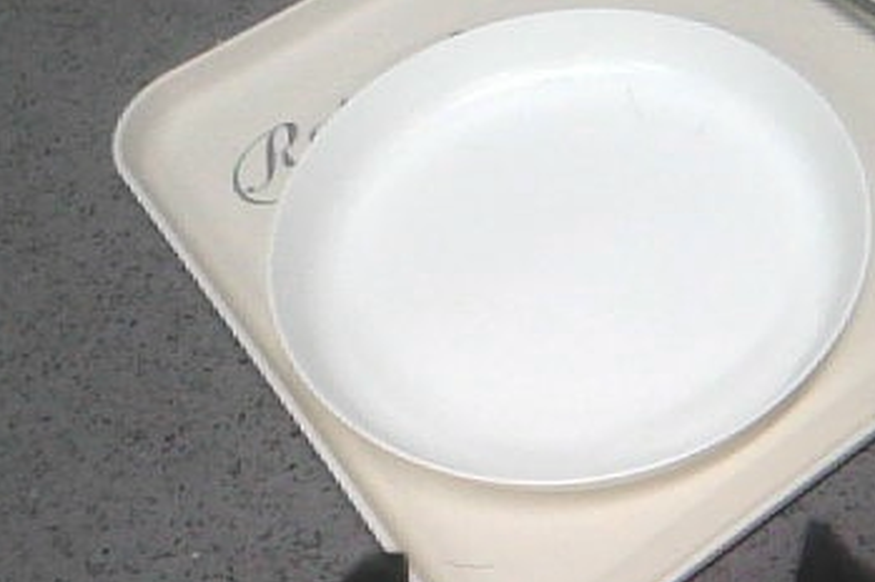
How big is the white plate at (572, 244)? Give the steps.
Actual size ≈ 18.2 cm
Edge pixels: (274, 248), (868, 248)
Apparent size = 868 − 274 = 594 px
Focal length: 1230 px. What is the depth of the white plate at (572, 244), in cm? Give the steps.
Depth = focal length × actual size ÷ apparent size = 1230 × 18.2 ÷ 594 = 37.7 cm
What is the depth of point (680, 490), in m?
0.34
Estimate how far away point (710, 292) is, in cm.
37.3
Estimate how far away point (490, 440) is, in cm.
35.1
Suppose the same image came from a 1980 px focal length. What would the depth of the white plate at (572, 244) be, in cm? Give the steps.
Depth = focal length × actual size ÷ apparent size = 1980 × 18.2 ÷ 594 = 60.7 cm
